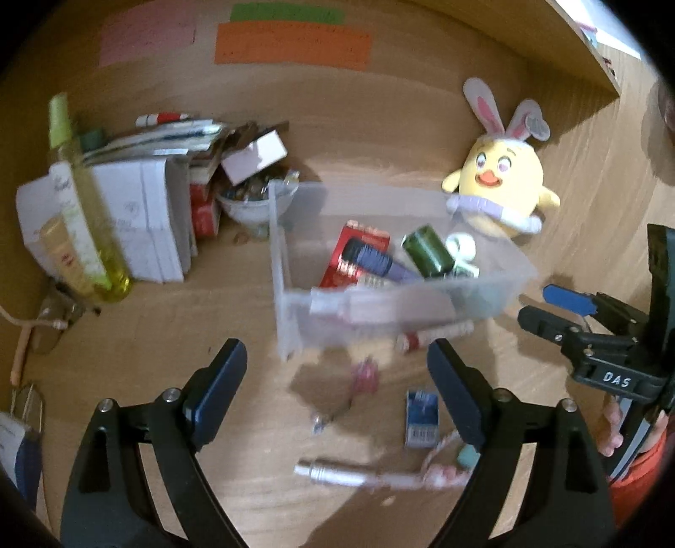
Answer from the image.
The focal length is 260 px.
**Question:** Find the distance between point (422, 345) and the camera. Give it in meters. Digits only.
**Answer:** 0.214

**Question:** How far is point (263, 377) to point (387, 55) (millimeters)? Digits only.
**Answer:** 418

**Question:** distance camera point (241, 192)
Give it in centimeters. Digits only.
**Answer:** 27.6

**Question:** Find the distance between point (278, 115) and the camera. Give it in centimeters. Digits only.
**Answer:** 29.8

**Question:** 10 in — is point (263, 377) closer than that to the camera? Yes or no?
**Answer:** yes

